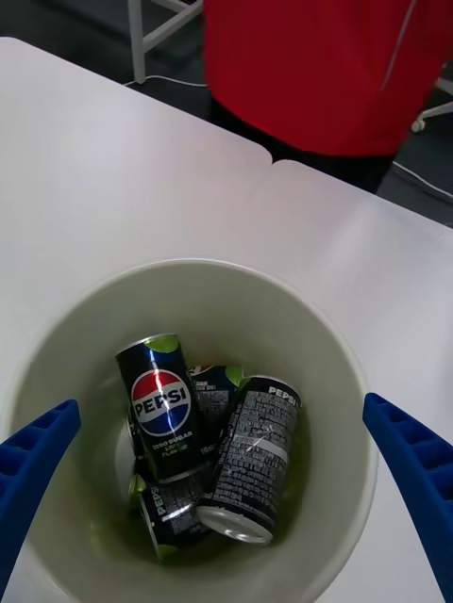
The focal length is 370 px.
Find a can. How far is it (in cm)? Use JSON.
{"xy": [245, 491], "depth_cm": 23.0}
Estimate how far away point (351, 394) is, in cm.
23.0
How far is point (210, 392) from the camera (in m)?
0.326
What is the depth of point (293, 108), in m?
0.607
